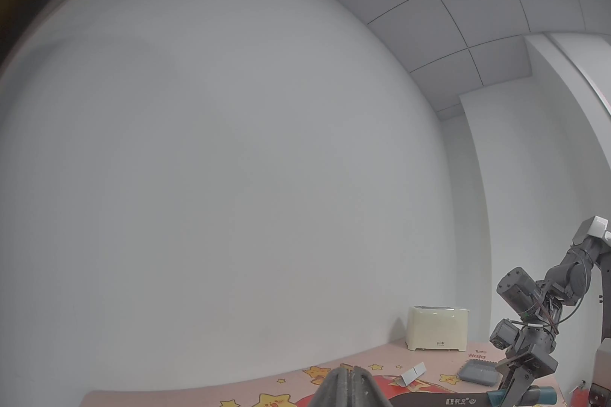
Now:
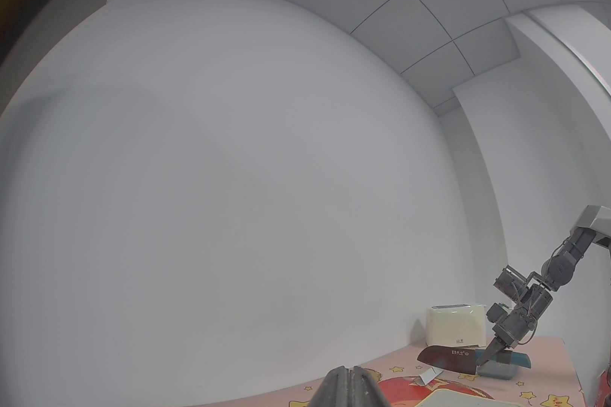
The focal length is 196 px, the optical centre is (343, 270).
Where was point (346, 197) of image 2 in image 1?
[341, 182]
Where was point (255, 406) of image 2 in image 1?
[221, 397]
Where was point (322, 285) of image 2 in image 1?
[305, 271]
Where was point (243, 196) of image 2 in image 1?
[231, 165]
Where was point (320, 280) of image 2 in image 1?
[304, 266]
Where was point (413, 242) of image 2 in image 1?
[402, 239]
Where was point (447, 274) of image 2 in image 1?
[431, 276]
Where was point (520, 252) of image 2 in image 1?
[505, 263]
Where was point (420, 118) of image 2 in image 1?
[423, 119]
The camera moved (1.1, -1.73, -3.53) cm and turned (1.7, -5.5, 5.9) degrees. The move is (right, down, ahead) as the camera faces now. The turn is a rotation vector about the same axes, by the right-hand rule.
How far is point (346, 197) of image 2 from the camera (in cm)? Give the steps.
Same point in image 1: (341, 182)
Lens distortion: small
With the camera's turn undone = (341, 182) rotated by (-1.7, 5.5, -5.9) degrees = (351, 188)
Disparity in y = 188 - 197 = -9 px, too small to triangulate
Depth by eye: about 64.7 cm
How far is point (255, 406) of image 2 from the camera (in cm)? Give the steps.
Same point in image 1: (221, 397)
Lens distortion: too large to triangulate
Depth by eye: about 33.4 cm
